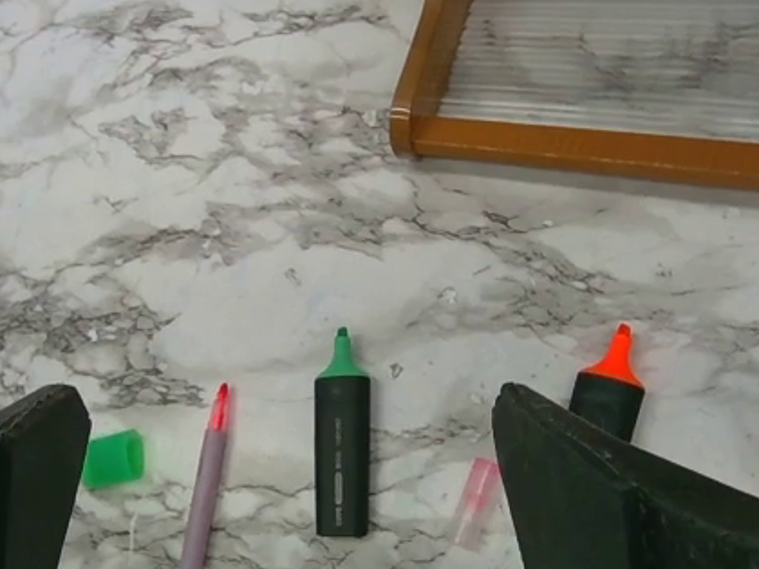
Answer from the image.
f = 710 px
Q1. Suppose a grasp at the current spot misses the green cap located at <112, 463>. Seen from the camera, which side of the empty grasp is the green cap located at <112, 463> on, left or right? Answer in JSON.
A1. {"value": "left"}

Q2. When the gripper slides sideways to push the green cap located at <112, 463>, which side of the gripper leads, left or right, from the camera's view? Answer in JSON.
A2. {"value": "left"}

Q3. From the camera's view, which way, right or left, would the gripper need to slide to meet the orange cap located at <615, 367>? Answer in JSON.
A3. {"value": "right"}

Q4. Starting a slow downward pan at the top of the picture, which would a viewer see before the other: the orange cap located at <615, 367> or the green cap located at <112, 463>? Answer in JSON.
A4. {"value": "the orange cap"}

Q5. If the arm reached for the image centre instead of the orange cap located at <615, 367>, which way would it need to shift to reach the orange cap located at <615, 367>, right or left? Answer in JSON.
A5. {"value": "right"}

